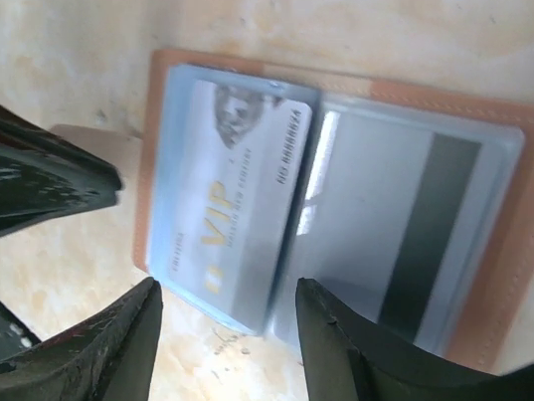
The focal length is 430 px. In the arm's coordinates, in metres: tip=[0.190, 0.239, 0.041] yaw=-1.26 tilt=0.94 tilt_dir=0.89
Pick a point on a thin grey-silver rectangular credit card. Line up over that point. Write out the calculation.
Thin grey-silver rectangular credit card: at (407, 171)
Going straight down, the gripper lands at: (257, 276)
Error right in the picture: about 0.053 m
Error up in the picture: about 0.040 m
Picture right, in the arm's axes = (cos(yaw), sin(yaw)) = (cos(-1.26), sin(-1.26)) = (0.306, -0.952)
Picture up, in the arm's axes = (-sin(yaw), cos(yaw)) = (0.952, 0.306)
Move = error right * picture right + error up * picture up = 0.053 * (0.306, -0.952) + 0.040 * (0.952, 0.306) = (0.054, -0.038) m
Goal = tip + move = (0.190, 0.239) + (0.054, -0.038) = (0.244, 0.201) m
Length of the move = sqrt(0.054^2 + (-0.038)^2) = 0.066 m
Lined up before moving (within 0.02 m)? 0.066 >= 0.02, so no
